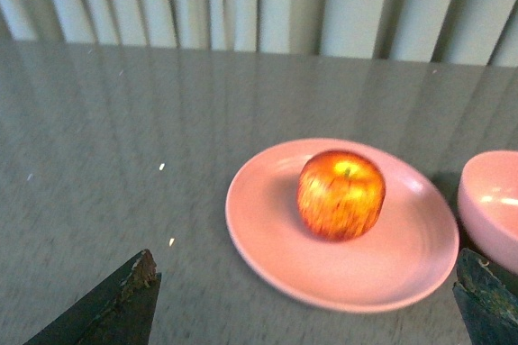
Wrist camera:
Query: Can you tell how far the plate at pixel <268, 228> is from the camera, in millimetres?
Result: ~313 mm
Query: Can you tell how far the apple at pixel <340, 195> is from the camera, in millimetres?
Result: ~263 mm
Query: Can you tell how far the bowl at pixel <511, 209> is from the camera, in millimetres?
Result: ~344 mm
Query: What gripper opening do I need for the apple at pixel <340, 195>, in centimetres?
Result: ~6.4 cm
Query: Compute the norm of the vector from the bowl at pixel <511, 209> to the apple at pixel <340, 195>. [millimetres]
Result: ~199 mm
